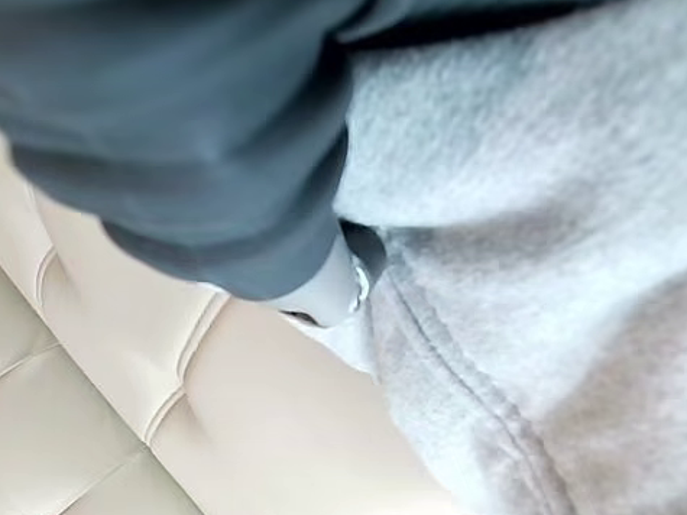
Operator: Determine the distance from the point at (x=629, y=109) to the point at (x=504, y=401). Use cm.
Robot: 6.8 centimetres
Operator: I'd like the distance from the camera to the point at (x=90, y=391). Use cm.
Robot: 71.9 centimetres
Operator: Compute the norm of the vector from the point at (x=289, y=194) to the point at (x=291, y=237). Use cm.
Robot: 0.9 centimetres
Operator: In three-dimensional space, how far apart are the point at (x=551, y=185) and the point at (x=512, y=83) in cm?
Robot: 2.1 centimetres
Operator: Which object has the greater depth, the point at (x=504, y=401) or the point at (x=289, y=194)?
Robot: The point at (x=504, y=401)
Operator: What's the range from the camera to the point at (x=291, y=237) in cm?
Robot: 7.6 centimetres
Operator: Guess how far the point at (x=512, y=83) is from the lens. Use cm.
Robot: 8.4 centimetres
